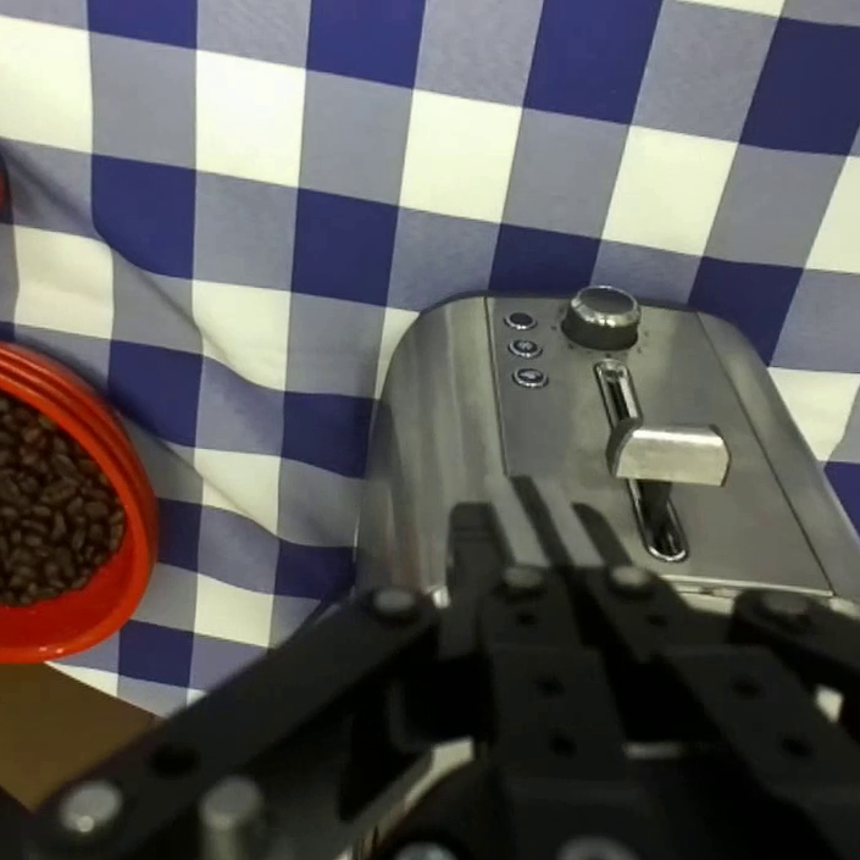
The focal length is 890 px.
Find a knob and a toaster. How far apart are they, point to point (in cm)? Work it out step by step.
Knob: at (604, 309), depth ≈ 31.7 cm
Toaster: at (593, 394), depth ≈ 29.8 cm
Gap across the image ≈ 3.3 cm
Depth gap = 31.7 − 29.8 = 1.9 cm
Distance = √(gap across the image² + depth gap²) = √(3.3² + 1.9²) = 3.8 cm
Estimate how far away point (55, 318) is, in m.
0.389
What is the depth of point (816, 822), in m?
0.075
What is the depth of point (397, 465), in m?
0.314
